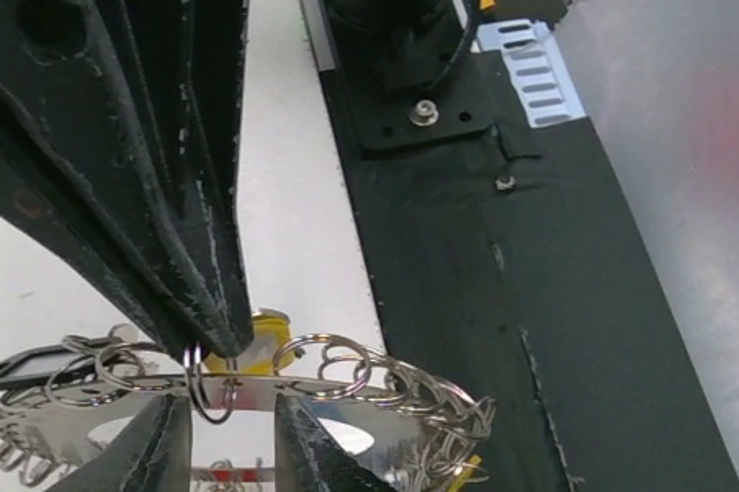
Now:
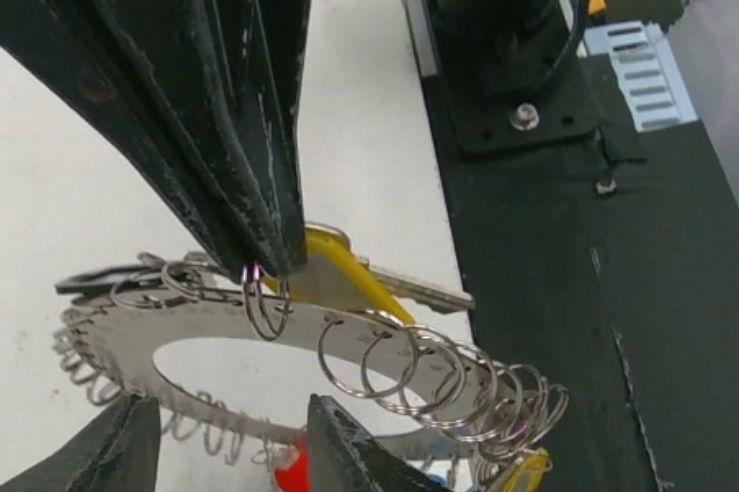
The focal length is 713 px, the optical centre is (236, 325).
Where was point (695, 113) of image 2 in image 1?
[583, 110]
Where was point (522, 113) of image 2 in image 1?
[421, 109]
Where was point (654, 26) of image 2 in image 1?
[541, 24]
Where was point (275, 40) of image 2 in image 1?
moved
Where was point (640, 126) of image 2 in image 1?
[533, 123]
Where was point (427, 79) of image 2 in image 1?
[325, 73]
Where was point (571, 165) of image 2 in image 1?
[470, 162]
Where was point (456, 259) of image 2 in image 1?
[363, 257]
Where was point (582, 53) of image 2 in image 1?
[476, 49]
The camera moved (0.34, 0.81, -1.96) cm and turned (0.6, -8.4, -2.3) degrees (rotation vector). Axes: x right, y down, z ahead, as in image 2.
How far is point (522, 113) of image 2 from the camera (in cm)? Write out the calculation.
Match in image 1: (421, 109)
Lens distortion: small
Corrected for the turn = (421, 109) rotated by (-0.6, 8.4, 2.3) degrees = (546, 116)
Parallax in x = 546 - 522 = 24 px
Pixels from centre = 546 - 236 = 310 px
Depth = (focal length × move right - pixels from centre × move ahead) / parallax = (713 × 0.34 - 310 × (-1.96)) / 24 = (242.42 - (-607.6)) / 24 = 850.02 / 24 = 35.4 cm
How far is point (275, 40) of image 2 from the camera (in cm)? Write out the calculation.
Match in image 1: it moved, so can't triangulate
Depth ≈ 13.7 cm
